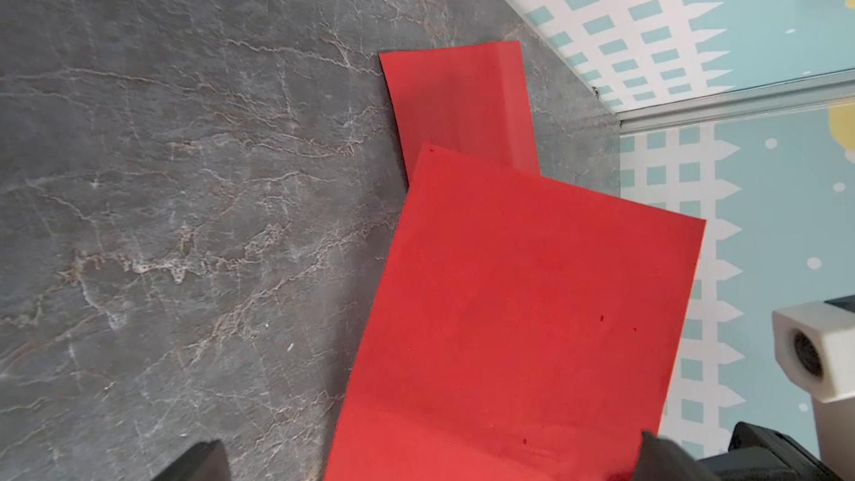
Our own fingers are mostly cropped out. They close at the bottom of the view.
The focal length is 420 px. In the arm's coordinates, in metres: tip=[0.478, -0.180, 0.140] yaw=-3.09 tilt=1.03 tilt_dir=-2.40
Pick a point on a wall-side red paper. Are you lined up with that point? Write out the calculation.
Wall-side red paper: at (504, 400)
Where the gripper would land if it went straight down: (185, 388)
Gap right in the picture: about 0.115 m
Gap up in the picture: about -0.016 m
Picture right, in the arm's axes = (cos(yaw), sin(yaw)) = (cos(-3.09), sin(-3.09)) = (-0.999, -0.052)
Picture up, in the arm's axes = (-sin(yaw), cos(yaw)) = (0.052, -0.999)
Move = gap right * picture right + gap up * picture up = 0.115 * (-0.999, -0.052) + (-0.016) * (0.052, -0.999) = (-0.116, 0.010) m
Goal = tip + move = (0.478, -0.180) + (-0.116, 0.010) = (0.362, -0.170) m
Length of the move = sqrt((-0.116)^2 + 0.010^2) = 0.116 m
Lined up (within 0.02 m)? 0.116 >= 0.02, so no
